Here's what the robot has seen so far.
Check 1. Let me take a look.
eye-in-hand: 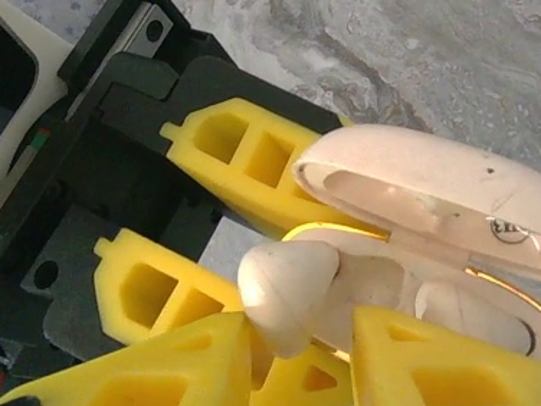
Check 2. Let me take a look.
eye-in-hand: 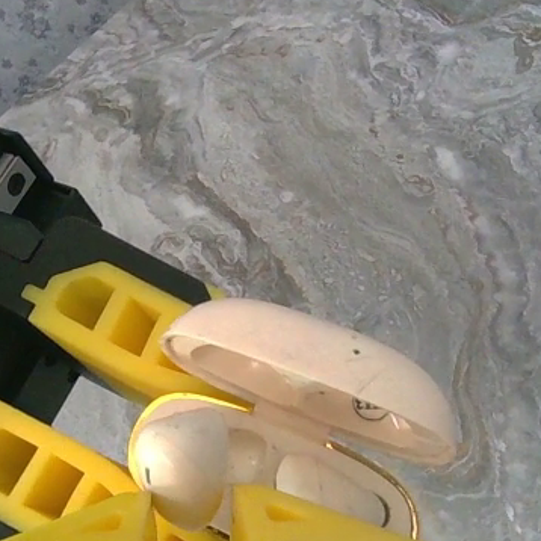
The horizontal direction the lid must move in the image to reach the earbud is left.
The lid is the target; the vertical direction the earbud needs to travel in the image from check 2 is up.
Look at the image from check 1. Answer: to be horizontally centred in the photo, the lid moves left.
